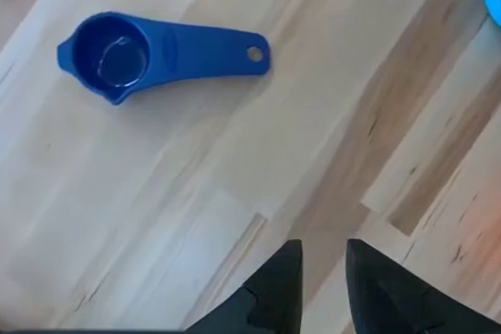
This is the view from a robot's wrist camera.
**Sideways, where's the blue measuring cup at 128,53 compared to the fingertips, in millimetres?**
left: 124

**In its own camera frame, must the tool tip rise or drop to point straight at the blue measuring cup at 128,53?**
up

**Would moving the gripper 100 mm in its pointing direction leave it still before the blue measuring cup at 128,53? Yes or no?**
yes

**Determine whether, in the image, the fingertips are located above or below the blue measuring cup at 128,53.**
below

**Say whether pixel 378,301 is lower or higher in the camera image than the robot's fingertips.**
lower

